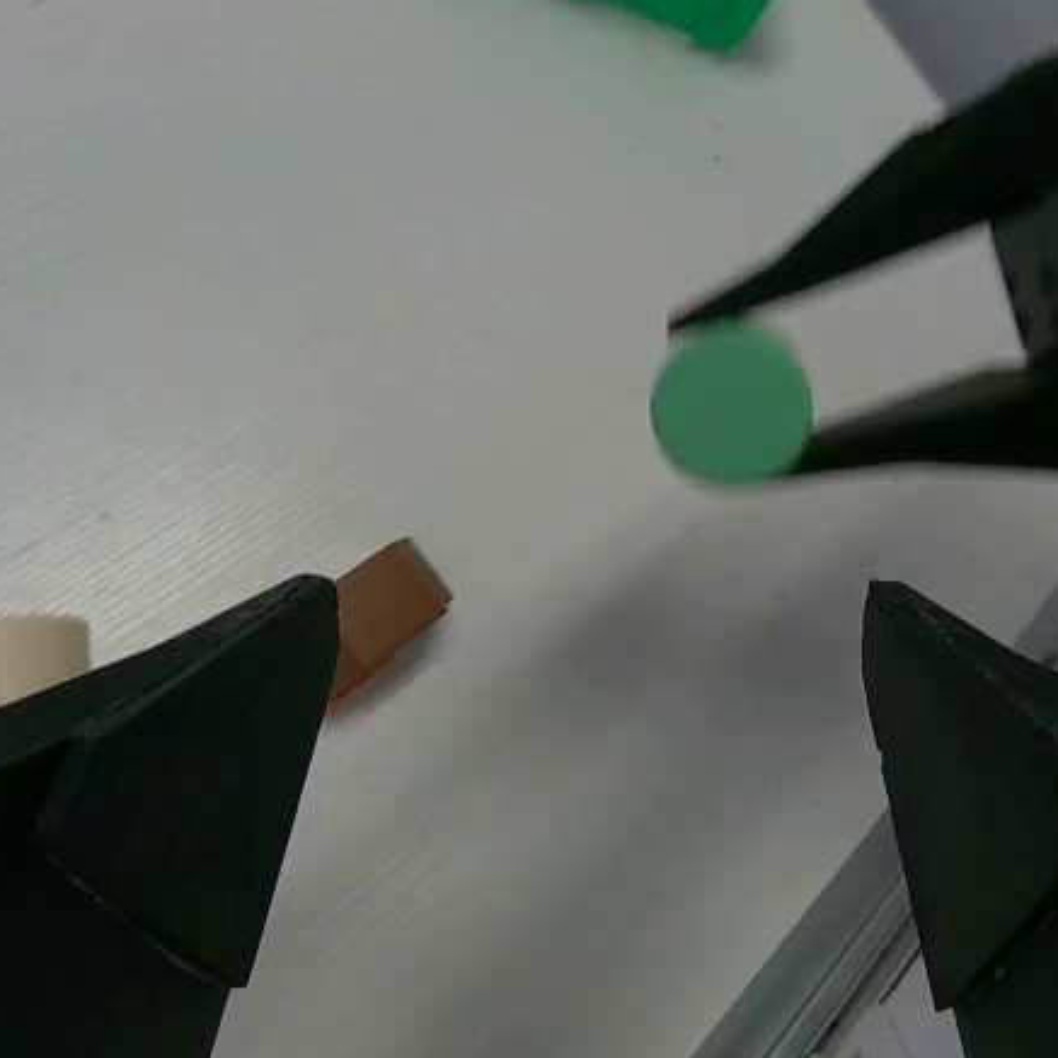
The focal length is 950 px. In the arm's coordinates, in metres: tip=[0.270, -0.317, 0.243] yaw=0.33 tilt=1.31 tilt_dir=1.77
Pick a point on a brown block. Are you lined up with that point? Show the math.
Brown block: at (395, 594)
Where the gripper would land if lowered straight down: (331, 756)
Offset right in the picture ≈ 0.005 m
Offset up in the picture ≈ 0.046 m
Picture right, in the arm's axes = (cos(yaw), sin(yaw)) = (cos(0.33), sin(0.33)) = (0.946, 0.324)
Picture up, in the arm's axes = (-sin(yaw), cos(yaw)) = (-0.324, 0.946)
Move = offset right × picture right + offset up × picture up = 0.005 × (0.946, 0.324) + 0.046 × (-0.324, 0.946) = (-0.010, 0.045) m
New position = tip + move = (0.270, -0.317) + (-0.010, 0.045) = (0.260, -0.272) m
Distance to move = √((-0.010)² + 0.045²) = 0.046 m
Lined up (within 0.02 m)? 0.046 ≥ 0.02, so no
